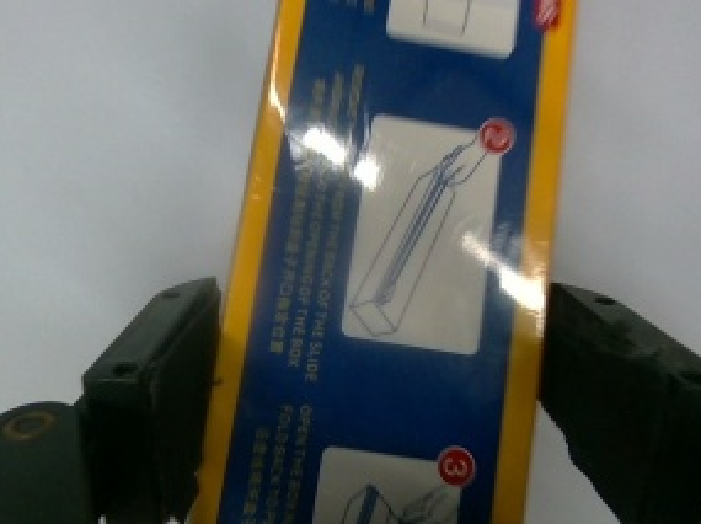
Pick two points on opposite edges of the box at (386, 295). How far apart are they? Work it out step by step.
Actual size ≈ 4.6 cm
Edges: (231, 278), (541, 313)
Apparent size = √((541 − 231)² + (313 − 278)²) = 312 px
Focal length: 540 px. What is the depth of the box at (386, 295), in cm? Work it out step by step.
Distance from the camera = focal length × actual size / apparent size = 540 × 4.6 / 312 = 8.0 cm
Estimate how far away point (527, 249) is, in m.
0.078
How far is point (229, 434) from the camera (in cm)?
7.6
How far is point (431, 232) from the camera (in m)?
0.078
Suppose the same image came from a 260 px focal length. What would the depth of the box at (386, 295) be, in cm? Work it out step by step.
Distance from the camera = focal length × actual size / apparent size = 260 × 4.6 / 312 = 3.8 cm
